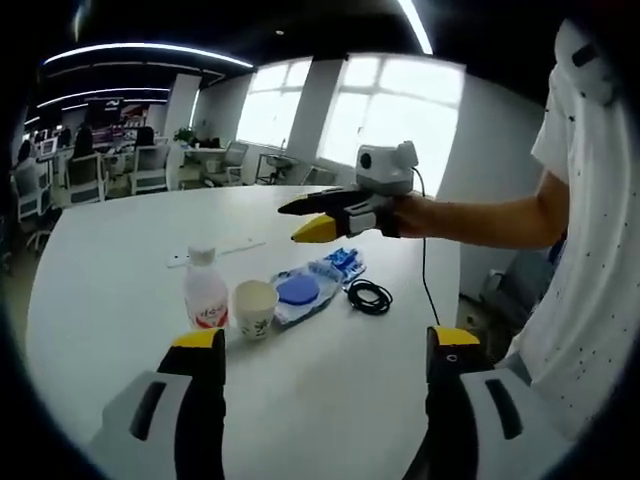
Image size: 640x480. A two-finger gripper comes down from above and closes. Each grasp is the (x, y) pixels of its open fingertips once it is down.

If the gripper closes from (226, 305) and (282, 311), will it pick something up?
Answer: Yes

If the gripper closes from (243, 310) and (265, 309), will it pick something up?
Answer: No

